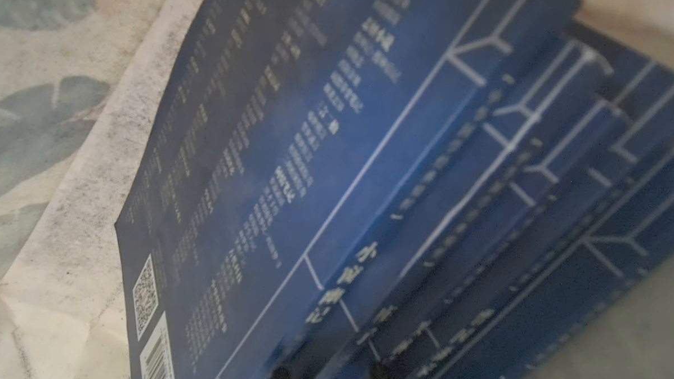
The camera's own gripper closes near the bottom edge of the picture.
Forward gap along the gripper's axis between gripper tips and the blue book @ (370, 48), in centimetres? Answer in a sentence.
The fingertips would draw even with the blue book @ (370, 48) after a forward move of 1.6 cm.

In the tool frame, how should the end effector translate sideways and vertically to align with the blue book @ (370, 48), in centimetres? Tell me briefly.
It's 0.7 cm to the right and 7.2 cm up.

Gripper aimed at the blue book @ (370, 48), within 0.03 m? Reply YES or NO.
NO.

